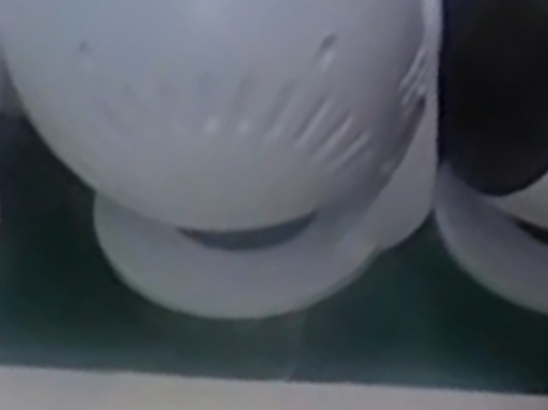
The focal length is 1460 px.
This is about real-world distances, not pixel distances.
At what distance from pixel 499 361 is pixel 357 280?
48 millimetres

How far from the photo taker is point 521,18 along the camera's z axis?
36.9cm

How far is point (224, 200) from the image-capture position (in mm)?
372

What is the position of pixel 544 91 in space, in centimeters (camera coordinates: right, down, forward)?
(6.7, -2.9, 36.0)

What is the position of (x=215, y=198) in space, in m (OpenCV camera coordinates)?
(-0.014, -0.002, 0.371)

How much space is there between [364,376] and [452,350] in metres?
0.025

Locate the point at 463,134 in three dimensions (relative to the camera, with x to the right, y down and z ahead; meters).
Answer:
(0.049, -0.019, 0.380)

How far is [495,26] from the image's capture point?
0.375m

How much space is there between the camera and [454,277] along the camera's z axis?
0.411m

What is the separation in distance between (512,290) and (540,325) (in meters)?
0.013

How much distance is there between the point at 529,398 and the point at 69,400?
119mm

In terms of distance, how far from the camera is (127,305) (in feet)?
1.367

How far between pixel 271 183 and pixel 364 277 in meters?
0.058

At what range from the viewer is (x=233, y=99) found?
13.72 inches

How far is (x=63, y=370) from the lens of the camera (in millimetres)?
398

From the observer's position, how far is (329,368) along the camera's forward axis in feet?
1.290

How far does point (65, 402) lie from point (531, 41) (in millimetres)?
152

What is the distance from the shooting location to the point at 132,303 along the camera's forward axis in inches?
16.40
